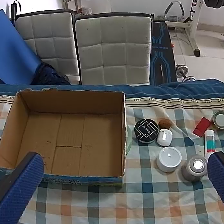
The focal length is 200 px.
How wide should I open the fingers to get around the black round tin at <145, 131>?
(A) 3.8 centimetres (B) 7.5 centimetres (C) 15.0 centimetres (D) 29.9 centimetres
B
